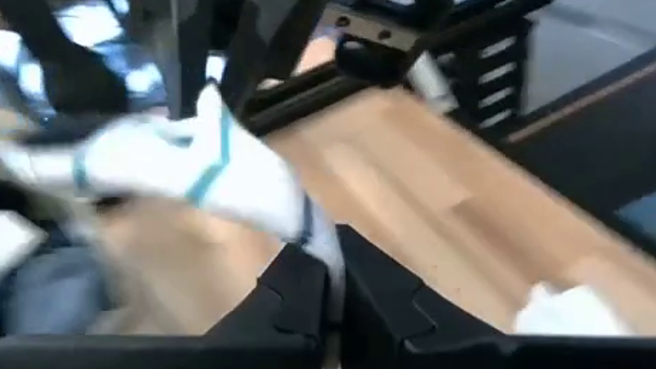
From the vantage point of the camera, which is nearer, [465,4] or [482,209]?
[482,209]

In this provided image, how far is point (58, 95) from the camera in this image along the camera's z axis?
0.43m

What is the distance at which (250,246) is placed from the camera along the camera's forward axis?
448 mm

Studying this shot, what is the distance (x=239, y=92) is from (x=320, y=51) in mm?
534

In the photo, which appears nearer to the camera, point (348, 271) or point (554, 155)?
point (348, 271)

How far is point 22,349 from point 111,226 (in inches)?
20.83

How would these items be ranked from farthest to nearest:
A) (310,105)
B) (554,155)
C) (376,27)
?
1. (554,155)
2. (310,105)
3. (376,27)

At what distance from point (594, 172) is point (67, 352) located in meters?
1.63

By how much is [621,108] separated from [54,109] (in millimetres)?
1746

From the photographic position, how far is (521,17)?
64.3 cm

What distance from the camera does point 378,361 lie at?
6.9 cm

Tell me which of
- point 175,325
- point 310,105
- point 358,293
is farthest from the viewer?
point 310,105

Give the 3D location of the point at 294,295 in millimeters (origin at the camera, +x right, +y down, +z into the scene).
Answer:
(-5, 17, 70)

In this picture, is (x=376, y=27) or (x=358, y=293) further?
(x=376, y=27)

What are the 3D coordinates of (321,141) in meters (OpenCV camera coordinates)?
(-0.009, -0.052, 0.545)

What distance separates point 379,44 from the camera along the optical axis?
21.9 cm

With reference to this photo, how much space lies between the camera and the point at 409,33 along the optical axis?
207 mm

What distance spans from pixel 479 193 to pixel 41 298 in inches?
14.18

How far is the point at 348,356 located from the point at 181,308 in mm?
360

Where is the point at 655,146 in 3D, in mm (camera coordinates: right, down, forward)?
(982, -116, 1474)

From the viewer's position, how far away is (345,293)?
0.09 metres

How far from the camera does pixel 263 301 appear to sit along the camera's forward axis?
0.07 meters

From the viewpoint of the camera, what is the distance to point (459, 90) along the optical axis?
0.67 meters
